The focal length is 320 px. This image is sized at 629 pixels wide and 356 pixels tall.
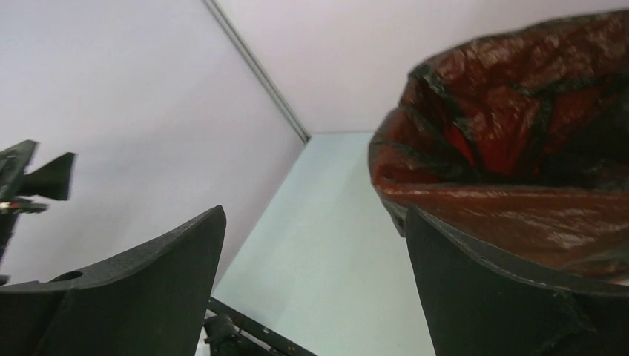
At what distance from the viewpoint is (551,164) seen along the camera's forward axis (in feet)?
1.595

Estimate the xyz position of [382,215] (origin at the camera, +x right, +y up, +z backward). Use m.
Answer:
(0.176, -0.100, -0.863)

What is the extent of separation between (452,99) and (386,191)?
0.749 ft

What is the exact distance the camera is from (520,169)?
1.744 ft

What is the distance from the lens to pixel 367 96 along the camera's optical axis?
3.273ft

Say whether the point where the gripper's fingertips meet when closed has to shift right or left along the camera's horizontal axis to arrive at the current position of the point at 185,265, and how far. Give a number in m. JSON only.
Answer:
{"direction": "left", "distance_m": 0.041}

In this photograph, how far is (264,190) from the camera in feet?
3.923

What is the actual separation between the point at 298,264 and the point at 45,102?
714mm

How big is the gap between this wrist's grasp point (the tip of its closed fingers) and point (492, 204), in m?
0.246

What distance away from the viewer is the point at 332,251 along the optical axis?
0.868m

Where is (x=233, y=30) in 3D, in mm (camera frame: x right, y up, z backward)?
(-271, 479, -1028)

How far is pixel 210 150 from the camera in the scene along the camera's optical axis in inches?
40.23

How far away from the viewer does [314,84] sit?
1061 millimetres

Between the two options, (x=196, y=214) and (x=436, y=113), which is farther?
(x=196, y=214)

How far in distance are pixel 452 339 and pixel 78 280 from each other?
10.3cm

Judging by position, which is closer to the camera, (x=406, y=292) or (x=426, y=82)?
(x=426, y=82)

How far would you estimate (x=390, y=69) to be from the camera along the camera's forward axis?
879 mm

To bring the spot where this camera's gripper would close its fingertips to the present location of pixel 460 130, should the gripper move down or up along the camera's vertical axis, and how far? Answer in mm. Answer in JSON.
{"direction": "up", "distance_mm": 96}

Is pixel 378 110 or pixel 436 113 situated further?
pixel 378 110

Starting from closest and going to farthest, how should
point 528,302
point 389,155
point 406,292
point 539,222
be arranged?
point 528,302 → point 539,222 → point 389,155 → point 406,292

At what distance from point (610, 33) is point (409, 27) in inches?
17.21

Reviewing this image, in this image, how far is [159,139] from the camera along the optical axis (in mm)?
898

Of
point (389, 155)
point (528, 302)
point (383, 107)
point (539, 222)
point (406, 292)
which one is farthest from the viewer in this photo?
point (383, 107)

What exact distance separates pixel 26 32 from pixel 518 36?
0.935 meters

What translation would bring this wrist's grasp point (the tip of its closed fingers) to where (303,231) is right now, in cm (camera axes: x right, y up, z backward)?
(-3.9, -14.3, -82.0)

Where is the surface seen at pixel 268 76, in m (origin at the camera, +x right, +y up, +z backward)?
(-0.175, 0.361, -1.138)

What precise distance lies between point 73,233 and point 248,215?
51.4 cm
